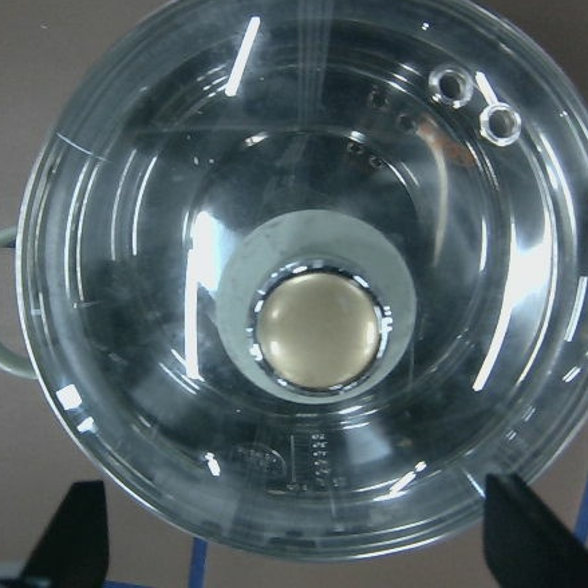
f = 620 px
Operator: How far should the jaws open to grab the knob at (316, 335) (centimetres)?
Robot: 3.8 centimetres.
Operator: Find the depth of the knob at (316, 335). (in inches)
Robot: 7.5 inches.
